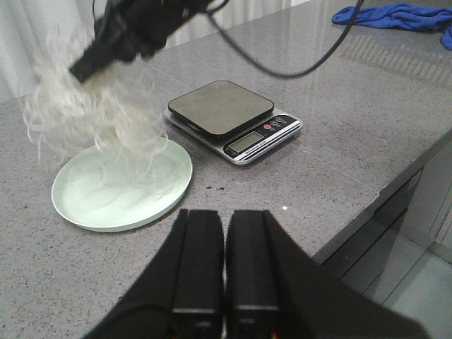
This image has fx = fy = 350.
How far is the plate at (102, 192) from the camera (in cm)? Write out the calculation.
True span ≈ 17.5 cm
Opposite edges: (52, 195), (190, 178)
Span in pixels = √((190 - 52)² + (195 - 178)²) = 139 px
Distance from the camera = focal length · true span / span in pixels = 350 · 17.5 / 139 = 44.1 cm
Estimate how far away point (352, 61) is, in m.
0.769
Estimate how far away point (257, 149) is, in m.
0.496
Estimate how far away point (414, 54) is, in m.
0.781
